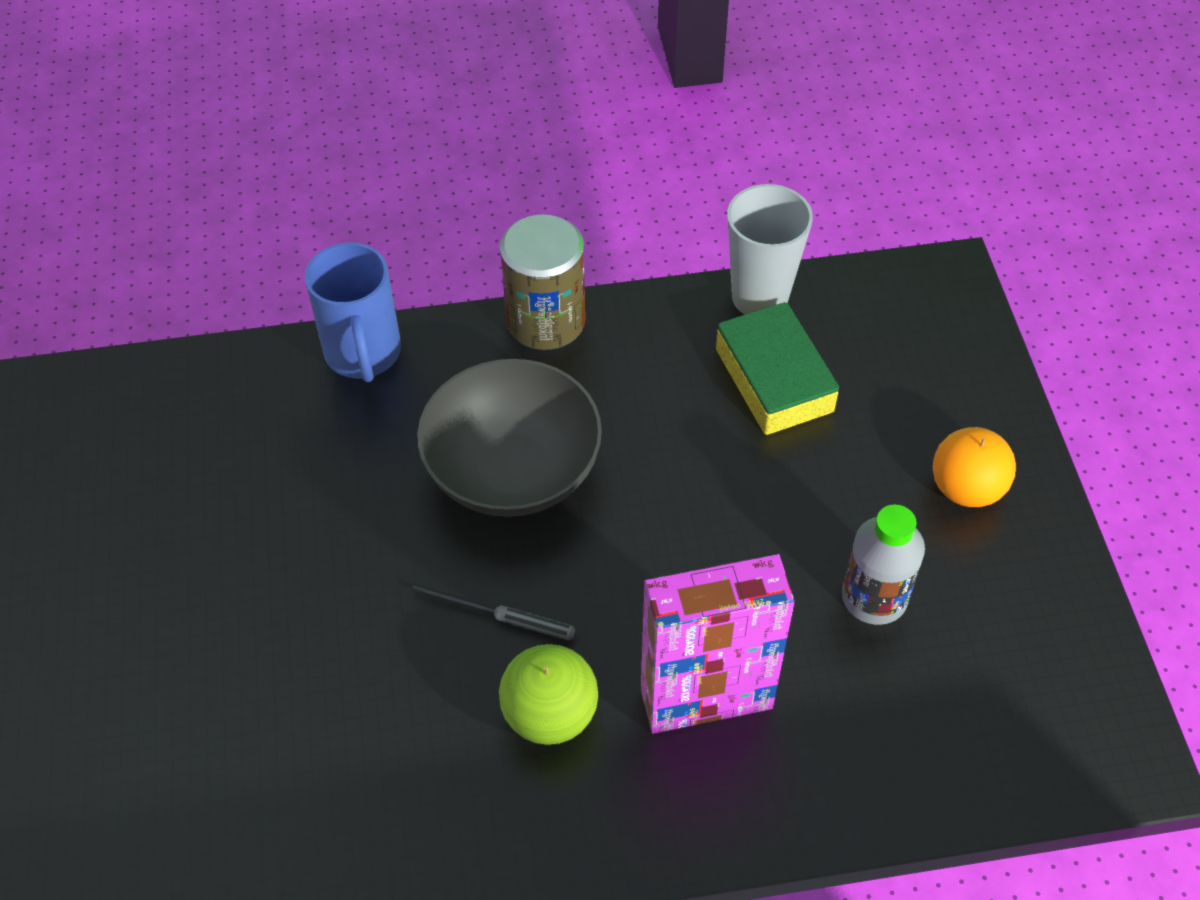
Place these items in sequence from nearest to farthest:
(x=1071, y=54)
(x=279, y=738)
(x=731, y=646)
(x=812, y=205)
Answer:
(x=731, y=646)
(x=279, y=738)
(x=812, y=205)
(x=1071, y=54)

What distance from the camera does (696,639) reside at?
1.076 meters

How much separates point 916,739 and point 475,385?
48.2 centimetres

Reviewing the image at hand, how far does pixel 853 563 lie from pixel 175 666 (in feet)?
1.810

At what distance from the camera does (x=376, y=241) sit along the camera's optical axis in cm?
238.8

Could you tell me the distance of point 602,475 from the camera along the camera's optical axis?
1.333 meters

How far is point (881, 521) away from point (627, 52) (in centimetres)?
165.1

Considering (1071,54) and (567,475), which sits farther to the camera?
(1071,54)

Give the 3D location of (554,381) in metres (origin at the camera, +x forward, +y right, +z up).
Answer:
(1.342, -0.040, 0.060)

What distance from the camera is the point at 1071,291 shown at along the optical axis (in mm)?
2320

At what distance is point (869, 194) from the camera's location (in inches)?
95.99

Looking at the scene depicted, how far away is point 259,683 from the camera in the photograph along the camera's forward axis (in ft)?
4.009

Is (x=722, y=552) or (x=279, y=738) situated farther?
(x=722, y=552)

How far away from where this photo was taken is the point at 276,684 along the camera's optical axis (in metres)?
1.221

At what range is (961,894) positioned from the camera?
5.891ft

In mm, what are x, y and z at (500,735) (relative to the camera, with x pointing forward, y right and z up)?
(1195, -78, -224)

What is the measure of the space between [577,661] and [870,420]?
0.379 meters
